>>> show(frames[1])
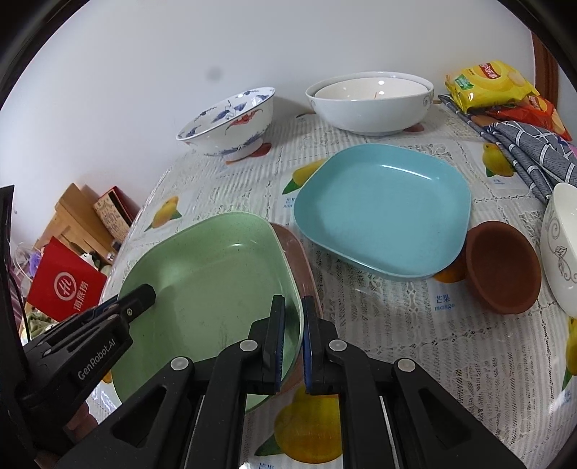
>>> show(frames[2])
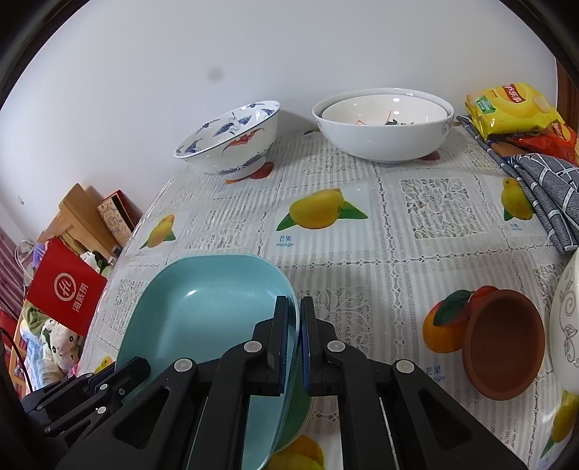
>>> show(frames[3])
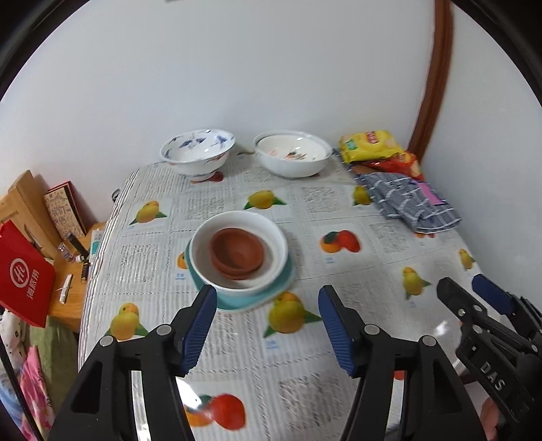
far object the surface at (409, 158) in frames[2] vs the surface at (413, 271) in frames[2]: The surface at (409, 158) in frames[2]
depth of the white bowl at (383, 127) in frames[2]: 7.1 in
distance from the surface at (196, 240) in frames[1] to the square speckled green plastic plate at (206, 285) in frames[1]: 1.4 in
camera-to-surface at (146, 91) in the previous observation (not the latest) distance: 12.4 in
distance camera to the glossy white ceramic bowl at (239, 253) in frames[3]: 10.7 in
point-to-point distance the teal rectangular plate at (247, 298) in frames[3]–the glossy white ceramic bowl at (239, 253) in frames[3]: 2.4 in
